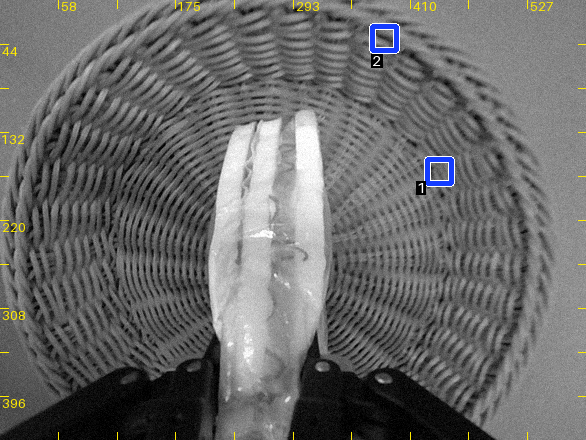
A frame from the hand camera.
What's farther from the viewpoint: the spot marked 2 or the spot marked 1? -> The spot marked 1.
